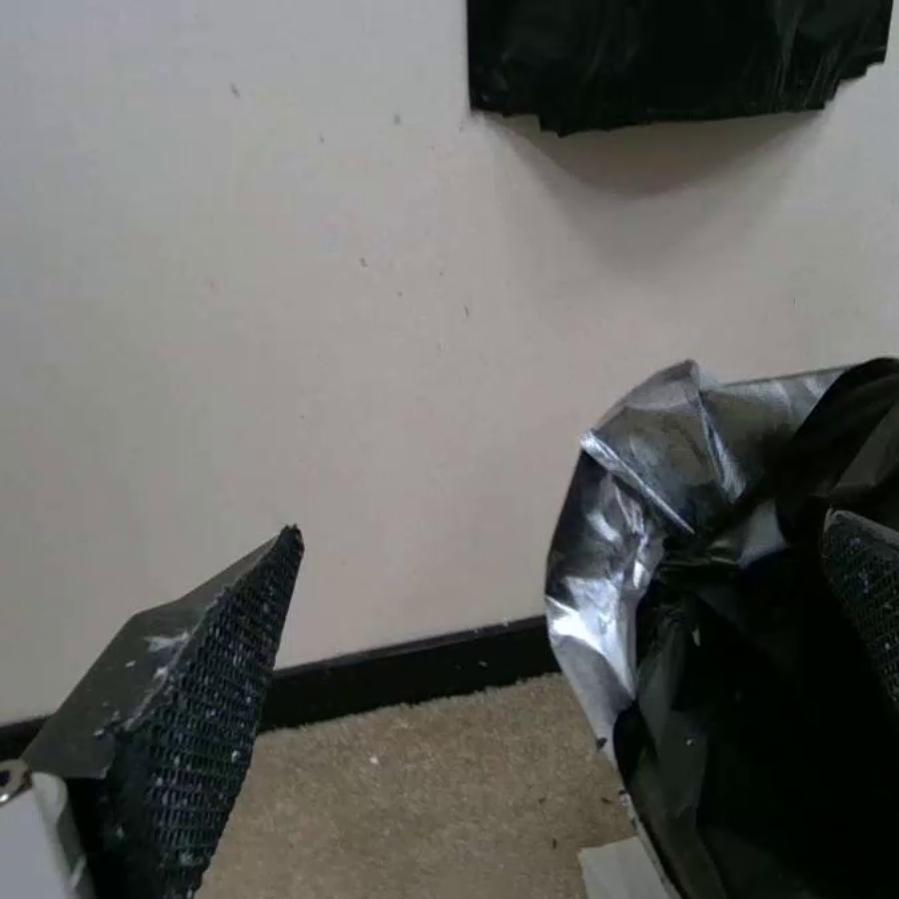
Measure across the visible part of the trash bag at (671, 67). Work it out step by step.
Actual size: about 30.3 cm
Edges: (469, 67), (867, 67)
Size in pixels = 867 - 469 = 398 px
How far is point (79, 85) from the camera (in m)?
0.42
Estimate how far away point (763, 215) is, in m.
0.52
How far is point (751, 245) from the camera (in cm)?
53.2
